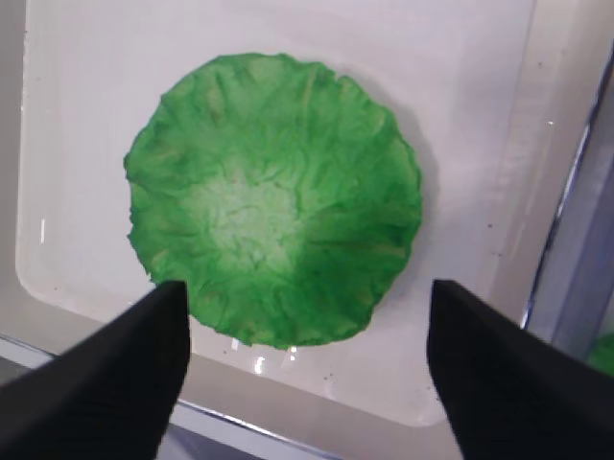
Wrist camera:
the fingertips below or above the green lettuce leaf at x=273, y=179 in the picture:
Below.
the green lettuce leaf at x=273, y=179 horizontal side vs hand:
Left.
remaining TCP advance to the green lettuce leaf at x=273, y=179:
7.3 centimeters.
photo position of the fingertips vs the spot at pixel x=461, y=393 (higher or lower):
Higher.
